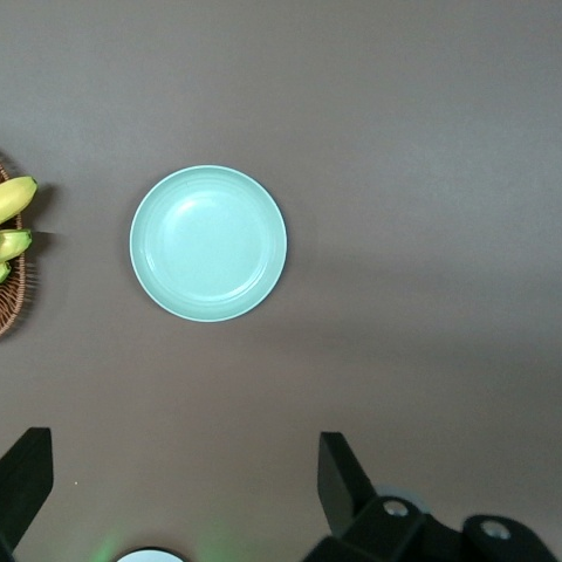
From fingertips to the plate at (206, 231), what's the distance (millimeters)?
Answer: About 449 millimeters
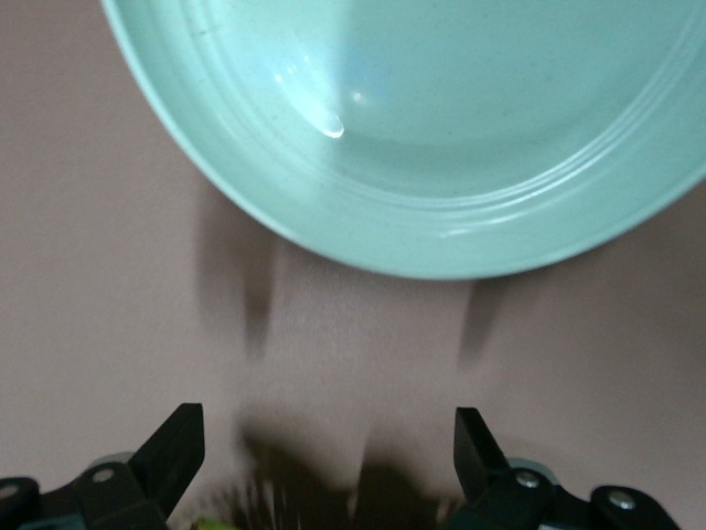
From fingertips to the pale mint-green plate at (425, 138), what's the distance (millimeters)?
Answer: About 115 millimeters
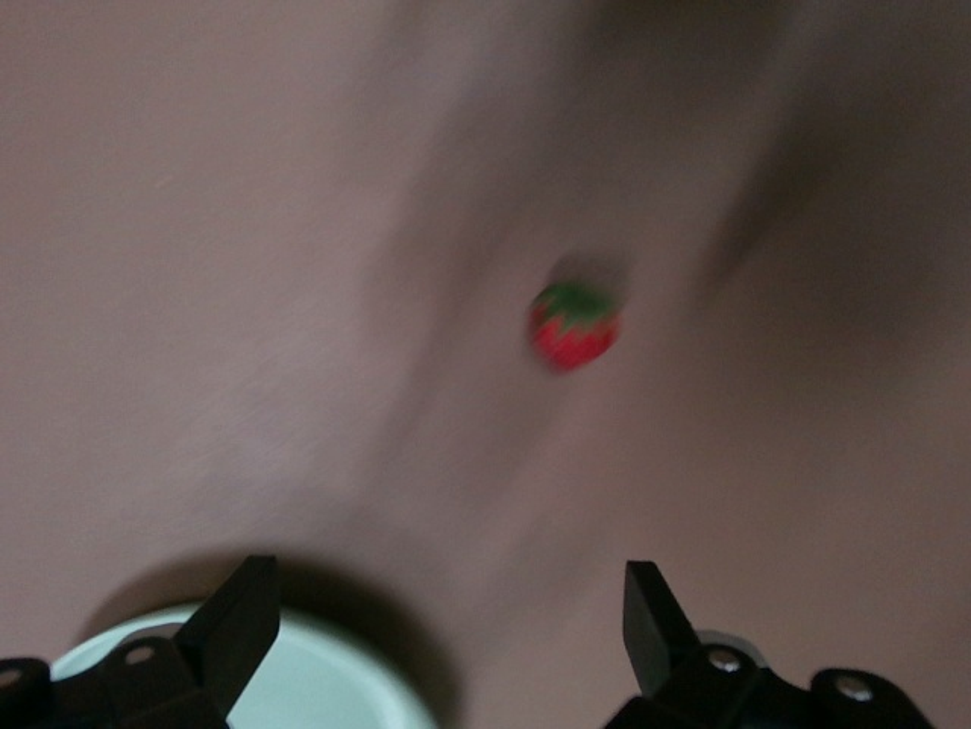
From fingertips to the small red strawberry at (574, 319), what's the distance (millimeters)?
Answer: About 108 millimeters
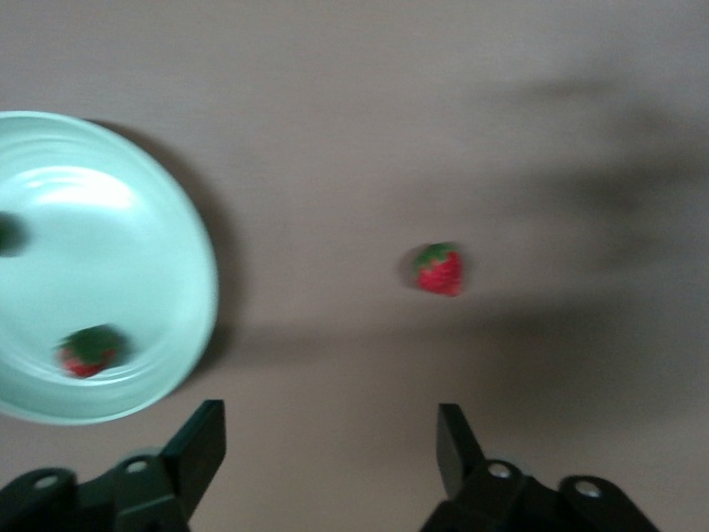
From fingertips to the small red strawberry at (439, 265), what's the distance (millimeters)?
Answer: About 142 millimeters
